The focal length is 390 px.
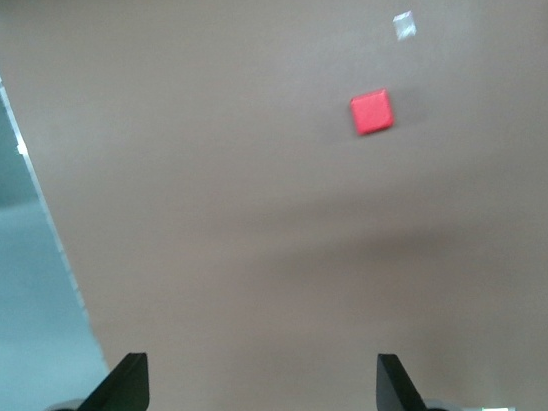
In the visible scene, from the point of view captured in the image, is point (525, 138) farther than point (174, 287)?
No

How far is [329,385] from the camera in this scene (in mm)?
692

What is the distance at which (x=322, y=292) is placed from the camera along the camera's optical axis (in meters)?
0.65

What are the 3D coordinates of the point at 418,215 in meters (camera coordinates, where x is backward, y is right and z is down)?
(-0.583, 0.221, 0.015)

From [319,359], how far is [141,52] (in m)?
0.59

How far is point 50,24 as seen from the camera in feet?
2.10

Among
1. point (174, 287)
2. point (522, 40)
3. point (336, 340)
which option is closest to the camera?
point (522, 40)

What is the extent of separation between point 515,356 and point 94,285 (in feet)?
2.48

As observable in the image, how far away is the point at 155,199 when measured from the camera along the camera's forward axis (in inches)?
26.61

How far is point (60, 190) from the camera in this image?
2.340 feet

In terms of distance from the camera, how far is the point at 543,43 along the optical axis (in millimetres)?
493

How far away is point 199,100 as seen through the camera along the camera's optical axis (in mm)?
616

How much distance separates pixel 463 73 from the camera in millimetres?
523

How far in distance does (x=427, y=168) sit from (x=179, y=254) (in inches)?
17.25

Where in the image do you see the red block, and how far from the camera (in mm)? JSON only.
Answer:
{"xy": [372, 111], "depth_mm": 515}

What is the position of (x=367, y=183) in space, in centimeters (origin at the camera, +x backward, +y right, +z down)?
(-58.9, 14.3, -3.3)

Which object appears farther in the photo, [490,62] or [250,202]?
[250,202]

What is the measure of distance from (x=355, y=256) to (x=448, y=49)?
329 mm
